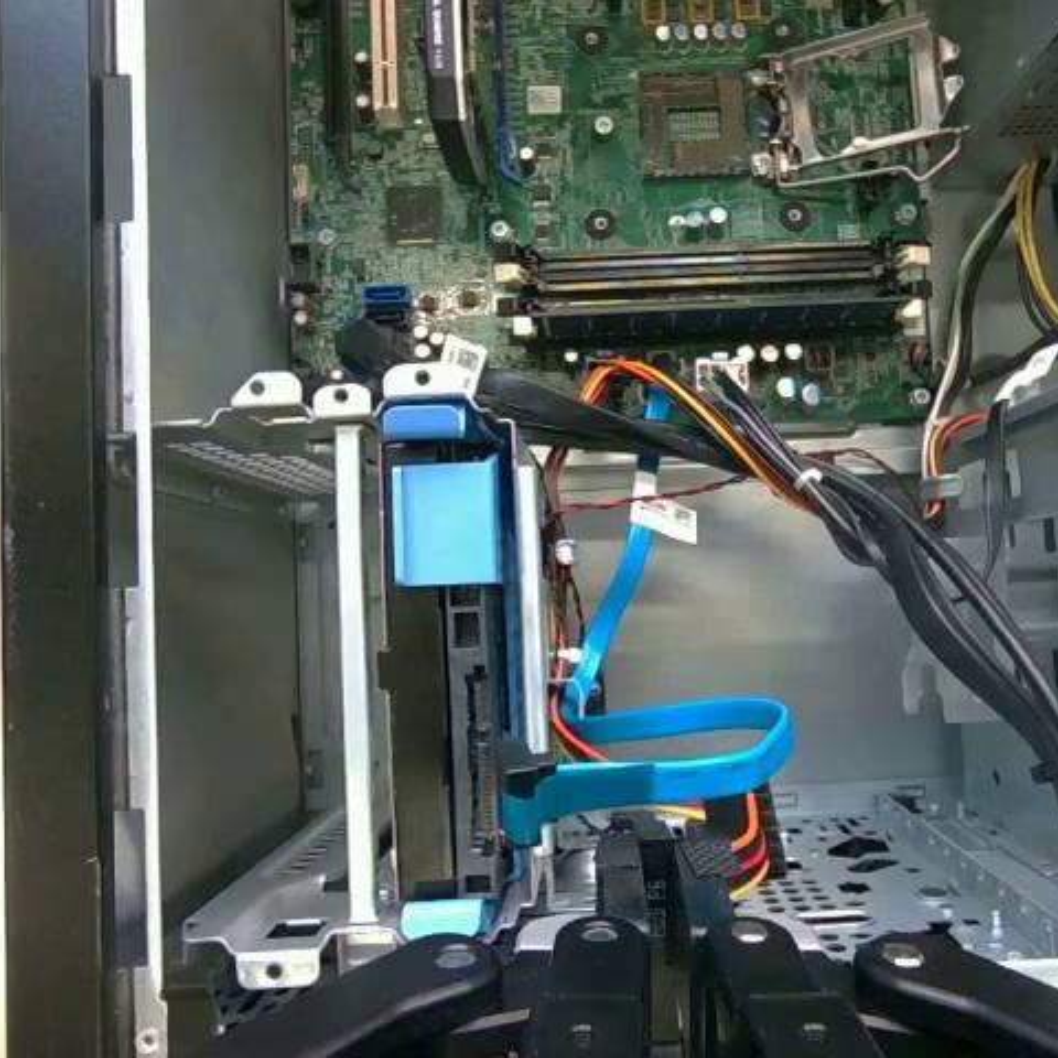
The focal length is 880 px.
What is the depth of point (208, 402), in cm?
25.5
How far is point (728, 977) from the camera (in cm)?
10.8
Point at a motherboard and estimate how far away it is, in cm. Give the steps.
Location: (543, 181)
Opposite edges: (292, 212), (922, 212)
Apparent size = 922 − 292 = 630 px
True size ≈ 24.4 cm
Depth = focal length × true size ÷ apparent size = 880 × 24.4 ÷ 630 = 34.1 cm
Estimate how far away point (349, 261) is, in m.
0.337
